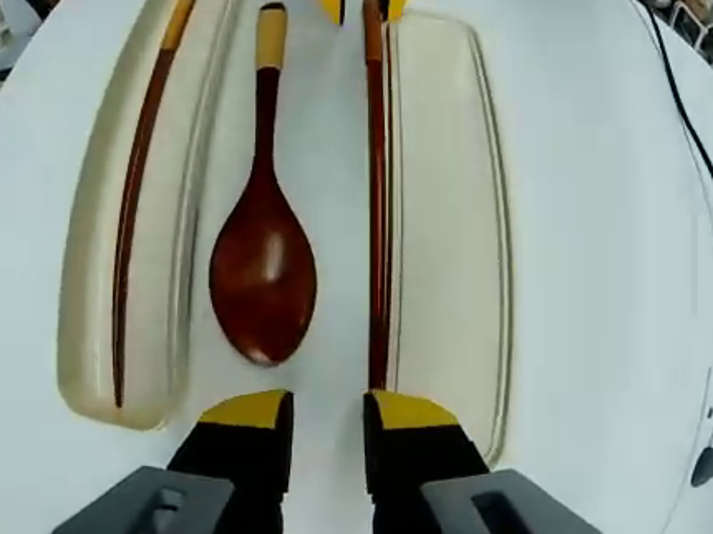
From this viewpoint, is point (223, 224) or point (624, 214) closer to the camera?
point (223, 224)

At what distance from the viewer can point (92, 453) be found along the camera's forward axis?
0.351 feet

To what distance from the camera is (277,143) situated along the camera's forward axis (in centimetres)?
14.1

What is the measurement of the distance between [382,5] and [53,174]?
189mm

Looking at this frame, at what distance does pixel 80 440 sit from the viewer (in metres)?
0.107

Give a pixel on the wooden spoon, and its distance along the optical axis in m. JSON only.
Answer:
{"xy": [264, 261], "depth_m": 0.121}

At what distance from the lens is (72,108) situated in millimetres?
129

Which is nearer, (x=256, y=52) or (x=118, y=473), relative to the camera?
(x=118, y=473)

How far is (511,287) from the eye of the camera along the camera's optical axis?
0.475 feet

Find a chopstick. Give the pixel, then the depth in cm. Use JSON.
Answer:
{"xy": [135, 176], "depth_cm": 12.8}

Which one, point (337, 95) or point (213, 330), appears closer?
point (213, 330)

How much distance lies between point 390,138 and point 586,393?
0.160 metres

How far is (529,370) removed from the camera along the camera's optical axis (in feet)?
0.459

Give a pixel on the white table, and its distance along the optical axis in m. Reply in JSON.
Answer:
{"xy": [584, 168], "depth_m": 0.163}

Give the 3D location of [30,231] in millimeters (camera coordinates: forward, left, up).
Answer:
(117, 161, 13)

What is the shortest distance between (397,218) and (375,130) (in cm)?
4.2

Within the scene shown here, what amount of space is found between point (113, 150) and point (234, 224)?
0.078 metres

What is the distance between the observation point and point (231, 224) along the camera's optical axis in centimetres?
12.5

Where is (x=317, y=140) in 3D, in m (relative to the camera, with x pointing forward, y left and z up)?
(0.144, 0.017, 0.055)

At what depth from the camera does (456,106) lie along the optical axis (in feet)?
0.514
